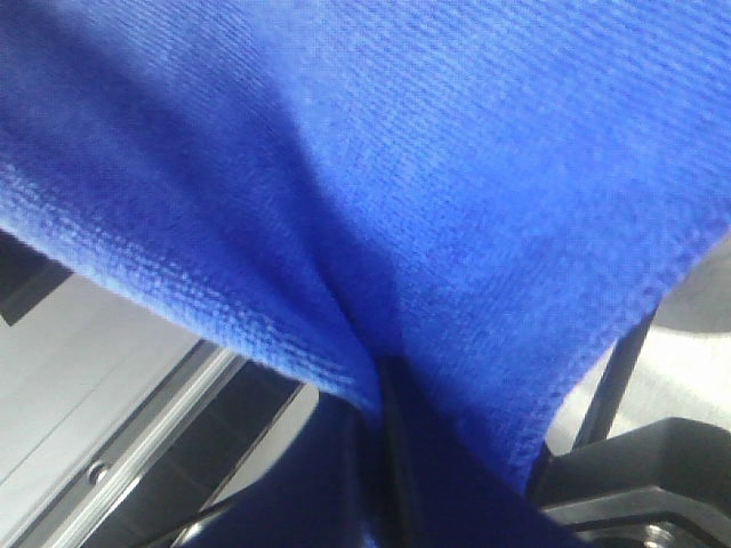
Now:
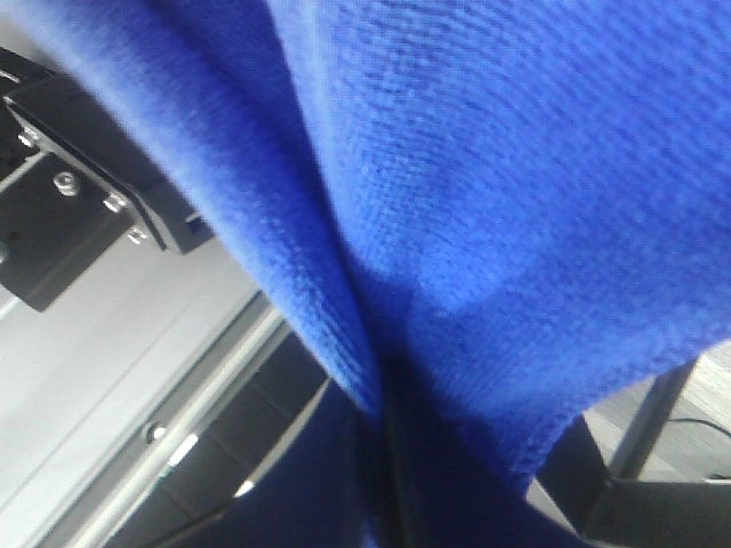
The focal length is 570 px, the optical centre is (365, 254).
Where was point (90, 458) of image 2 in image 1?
[38, 494]
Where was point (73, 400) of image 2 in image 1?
[21, 432]
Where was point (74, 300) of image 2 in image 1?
[27, 330]
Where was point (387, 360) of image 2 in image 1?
moved
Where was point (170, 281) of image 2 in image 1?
[126, 313]
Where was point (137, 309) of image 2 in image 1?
[91, 340]
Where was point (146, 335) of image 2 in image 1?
[100, 366]
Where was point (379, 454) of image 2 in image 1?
on the gripper
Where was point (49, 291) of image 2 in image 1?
[18, 304]
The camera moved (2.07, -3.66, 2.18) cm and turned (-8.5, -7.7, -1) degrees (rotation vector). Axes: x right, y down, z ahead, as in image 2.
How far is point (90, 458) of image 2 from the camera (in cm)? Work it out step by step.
Match in image 1: (38, 494)
Lens distortion: small
Corrected for the turn = (38, 494) rotated by (8.5, 7.7, 1) degrees = (142, 384)
Parallax in y = 384 - 458 = -74 px
Pixels from centre = 384 - 254 = 130 px
Depth = (focal length * move down - pixels from centre * move ahead) / parallax = (570 * (-3.66) - 130 * 2.18) / (-74) = (-2086.2 - 283.4) / (-74) = -2369.6 / (-74) = 32.0 cm
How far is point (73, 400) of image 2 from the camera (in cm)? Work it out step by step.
Match in image 1: (21, 432)
Lens distortion: small
Corrected for the turn = (21, 432) rotated by (8.5, 7.7, 1) degrees = (125, 329)
Parallax in y = 329 - 400 = -71 px
Pixels from centre = 329 - 254 = 75 px
Depth = (focal length * move down - pixels from centre * move ahead) / parallax = (570 * (-3.66) - 75 * 2.18) / (-71) = (-2086.2 - 163.5) / (-71) = -2249.7 / (-71) = 31.7 cm
